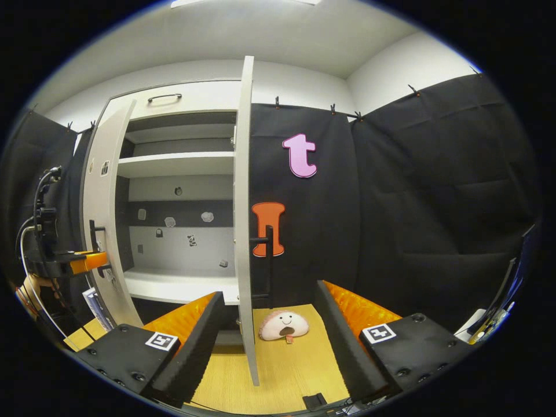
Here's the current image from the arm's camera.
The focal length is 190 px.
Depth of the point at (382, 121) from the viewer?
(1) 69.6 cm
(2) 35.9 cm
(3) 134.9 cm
2
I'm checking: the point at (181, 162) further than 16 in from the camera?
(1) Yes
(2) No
2
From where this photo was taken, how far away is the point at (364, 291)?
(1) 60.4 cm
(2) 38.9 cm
2
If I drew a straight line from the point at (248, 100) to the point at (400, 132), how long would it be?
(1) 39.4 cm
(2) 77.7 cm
1
